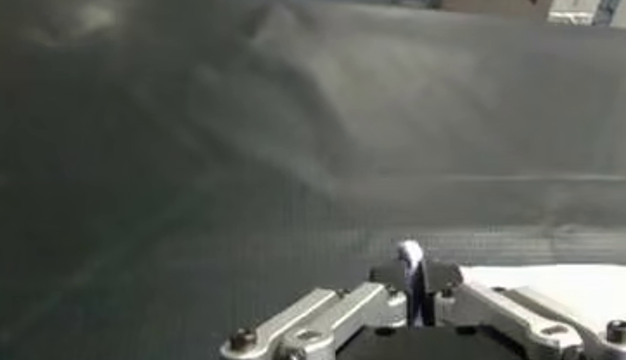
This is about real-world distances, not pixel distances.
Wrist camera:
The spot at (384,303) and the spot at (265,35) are 7.8 in apart.
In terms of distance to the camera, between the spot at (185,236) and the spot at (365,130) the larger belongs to the spot at (365,130).
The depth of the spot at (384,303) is 8.0 in.
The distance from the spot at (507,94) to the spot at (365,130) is 3.8 in.
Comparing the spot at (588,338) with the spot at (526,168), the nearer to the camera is the spot at (588,338).
